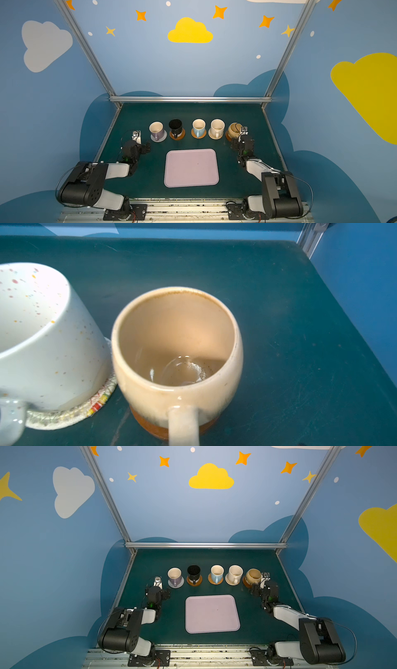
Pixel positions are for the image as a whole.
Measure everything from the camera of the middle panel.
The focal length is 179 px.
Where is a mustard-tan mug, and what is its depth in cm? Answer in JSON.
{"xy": [150, 399], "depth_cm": 10.5}
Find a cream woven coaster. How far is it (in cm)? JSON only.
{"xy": [67, 421], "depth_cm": 17.3}
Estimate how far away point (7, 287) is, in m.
0.145
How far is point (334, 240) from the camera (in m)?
0.343
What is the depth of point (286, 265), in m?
0.359
